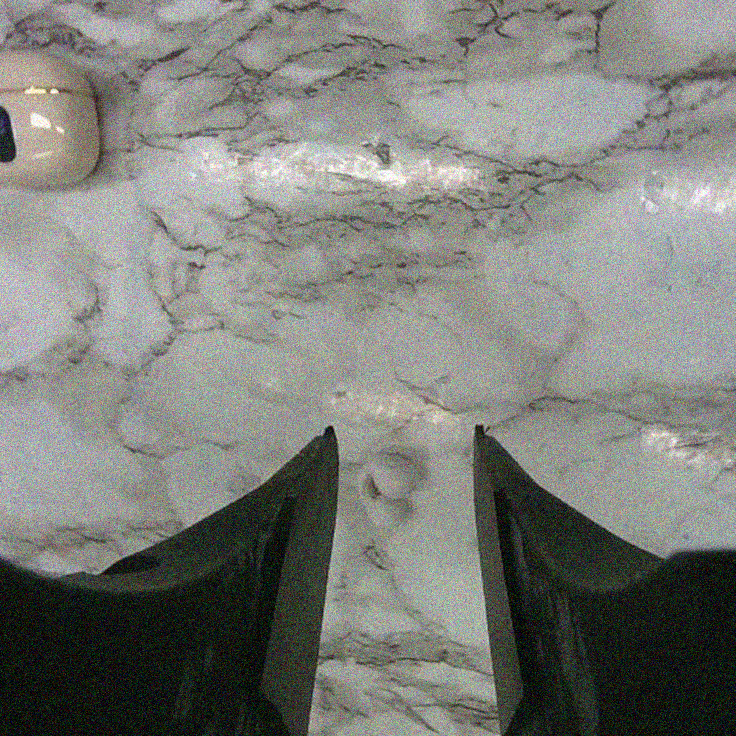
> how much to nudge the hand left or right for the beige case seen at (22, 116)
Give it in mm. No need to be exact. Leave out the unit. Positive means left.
133
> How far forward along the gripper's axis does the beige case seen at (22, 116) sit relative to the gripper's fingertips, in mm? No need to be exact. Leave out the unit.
119
